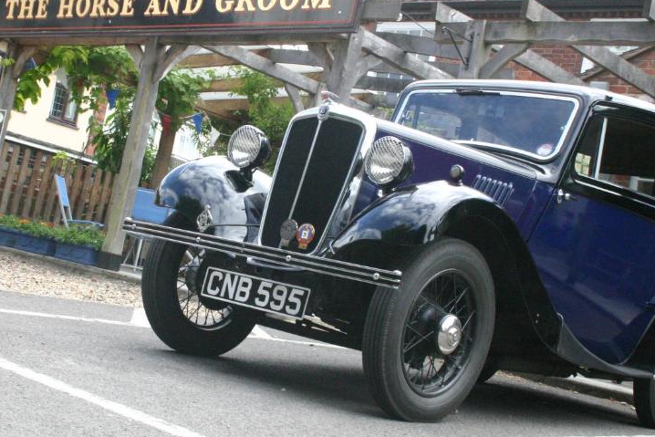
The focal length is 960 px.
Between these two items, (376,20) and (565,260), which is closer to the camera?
(565,260)

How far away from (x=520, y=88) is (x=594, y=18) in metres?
9.97

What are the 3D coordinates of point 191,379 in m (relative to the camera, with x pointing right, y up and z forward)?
(-0.68, -0.80, 4.76)

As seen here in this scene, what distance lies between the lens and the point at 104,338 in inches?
232

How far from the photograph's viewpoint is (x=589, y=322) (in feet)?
18.9

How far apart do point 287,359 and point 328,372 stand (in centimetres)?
40

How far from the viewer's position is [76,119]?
3616 cm

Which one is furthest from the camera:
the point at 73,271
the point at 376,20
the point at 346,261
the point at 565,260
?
the point at 73,271

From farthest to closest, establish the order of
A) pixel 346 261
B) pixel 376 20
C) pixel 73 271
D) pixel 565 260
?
1. pixel 73 271
2. pixel 376 20
3. pixel 565 260
4. pixel 346 261

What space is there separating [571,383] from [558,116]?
12.2 feet

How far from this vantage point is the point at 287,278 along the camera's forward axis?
5.02m

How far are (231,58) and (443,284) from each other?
7762 mm

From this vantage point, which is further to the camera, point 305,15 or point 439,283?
point 305,15

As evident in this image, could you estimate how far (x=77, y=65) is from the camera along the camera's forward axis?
47.3 ft

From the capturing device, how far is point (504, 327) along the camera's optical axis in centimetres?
548

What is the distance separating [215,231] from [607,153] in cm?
245

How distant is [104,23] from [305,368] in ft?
24.9

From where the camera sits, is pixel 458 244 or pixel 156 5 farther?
pixel 156 5

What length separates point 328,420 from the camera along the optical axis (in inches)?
173

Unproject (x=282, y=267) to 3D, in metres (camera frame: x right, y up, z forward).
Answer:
(-0.23, -0.25, 4.92)

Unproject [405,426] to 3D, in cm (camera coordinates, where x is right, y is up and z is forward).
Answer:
(37, -99, 461)

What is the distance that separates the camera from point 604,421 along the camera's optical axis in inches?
261

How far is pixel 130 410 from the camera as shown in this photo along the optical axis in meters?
3.73
